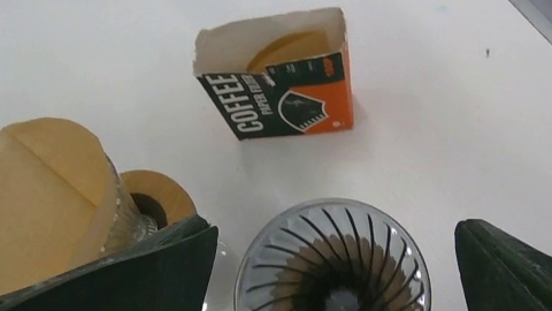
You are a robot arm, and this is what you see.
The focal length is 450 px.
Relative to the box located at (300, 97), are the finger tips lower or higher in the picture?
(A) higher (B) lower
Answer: (B)
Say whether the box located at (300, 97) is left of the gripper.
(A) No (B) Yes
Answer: (B)
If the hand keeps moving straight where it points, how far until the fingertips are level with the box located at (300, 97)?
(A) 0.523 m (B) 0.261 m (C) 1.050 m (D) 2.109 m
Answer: (B)
